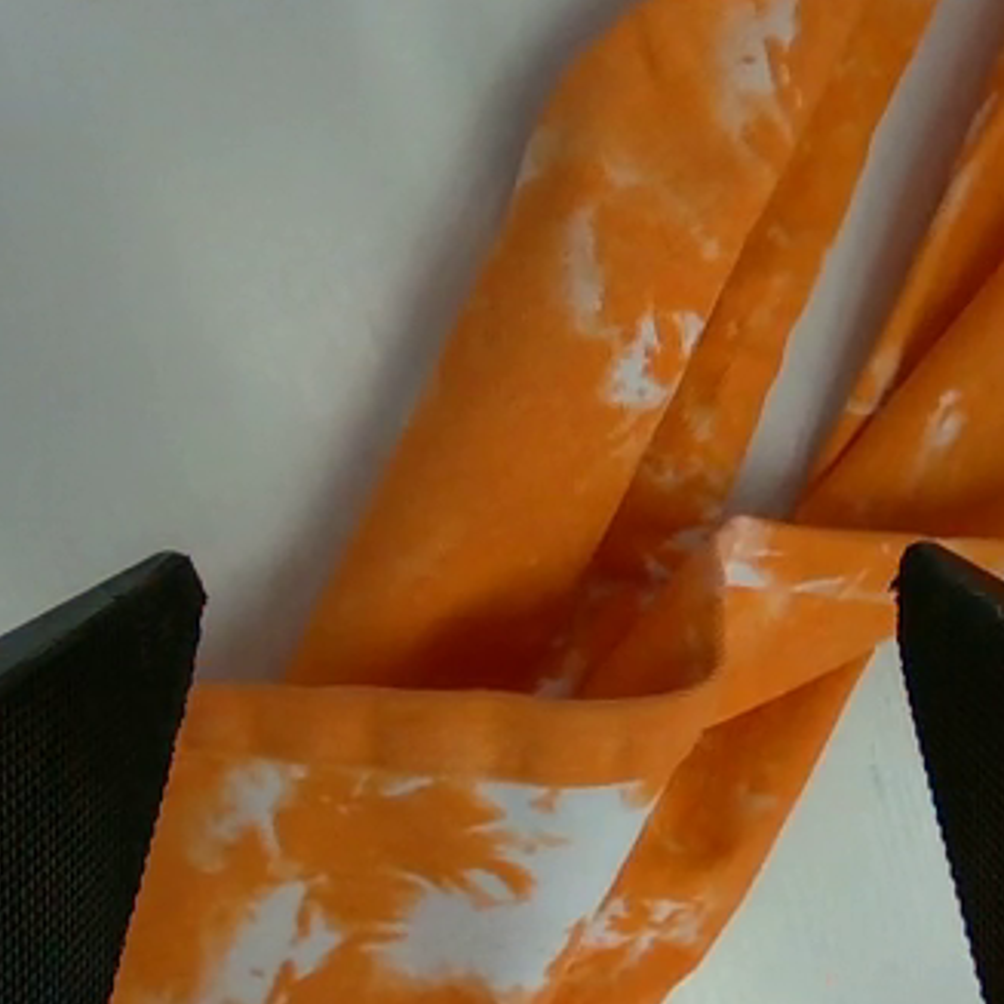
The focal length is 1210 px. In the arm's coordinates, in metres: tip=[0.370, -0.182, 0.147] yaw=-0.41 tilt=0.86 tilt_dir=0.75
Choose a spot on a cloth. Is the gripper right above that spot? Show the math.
Cloth: pixel (446, 858)
Going straight down, the gripper lands at: (289, 446)
Offset right in the image: about 0.023 m
Offset up in the image: about -0.086 m
Image right, in the arm's axes = (cos(yaw), sin(yaw)) = (cos(-0.41), sin(-0.41)) = (0.917, -0.399)
Image up, in the arm's axes = (-sin(yaw), cos(yaw)) = (0.399, 0.917)
Move = offset right * image right + offset up * image up = 0.023 * (0.917, -0.399) + (-0.086) * (0.399, 0.917) = (-0.013, -0.088) m
New position = tip + move = (0.370, -0.182) + (-0.013, -0.088) = (0.357, -0.270) m
Distance to move = sqrt((-0.013)^2 + (-0.088)^2) = 0.089 m
Lined up (within 0.02 m)? 0.089 >= 0.02, so no
